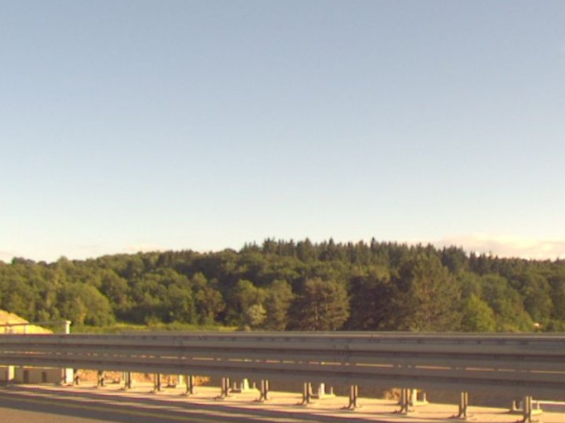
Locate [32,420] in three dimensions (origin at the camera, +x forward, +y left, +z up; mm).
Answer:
(12665, 3805, -3118)

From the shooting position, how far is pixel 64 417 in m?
12.9

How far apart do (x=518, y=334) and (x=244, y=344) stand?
181 inches

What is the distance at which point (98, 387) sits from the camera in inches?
709

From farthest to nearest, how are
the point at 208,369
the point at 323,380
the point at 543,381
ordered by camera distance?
the point at 208,369, the point at 323,380, the point at 543,381

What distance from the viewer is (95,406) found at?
48.2 ft

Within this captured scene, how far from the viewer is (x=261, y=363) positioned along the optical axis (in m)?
13.6

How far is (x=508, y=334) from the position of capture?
11589 millimetres

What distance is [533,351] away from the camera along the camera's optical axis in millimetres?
9978

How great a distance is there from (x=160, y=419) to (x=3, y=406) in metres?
4.14

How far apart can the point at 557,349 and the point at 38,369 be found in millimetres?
12563

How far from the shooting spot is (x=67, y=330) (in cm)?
1977

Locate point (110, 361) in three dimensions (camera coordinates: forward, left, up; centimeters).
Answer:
(1661, 343, -292)

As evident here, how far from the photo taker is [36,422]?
12455 millimetres

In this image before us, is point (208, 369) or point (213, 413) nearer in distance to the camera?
point (213, 413)

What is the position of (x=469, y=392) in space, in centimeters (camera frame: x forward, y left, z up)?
(1059, -248, -231)

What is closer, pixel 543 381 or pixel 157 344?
pixel 543 381

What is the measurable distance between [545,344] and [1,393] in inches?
506

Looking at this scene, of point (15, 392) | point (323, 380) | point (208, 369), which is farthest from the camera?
point (15, 392)

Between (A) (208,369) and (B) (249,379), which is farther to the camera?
(A) (208,369)

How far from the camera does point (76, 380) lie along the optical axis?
18.0 meters

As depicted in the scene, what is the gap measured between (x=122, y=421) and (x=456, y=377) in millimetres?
5075

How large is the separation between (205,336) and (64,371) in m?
3.49
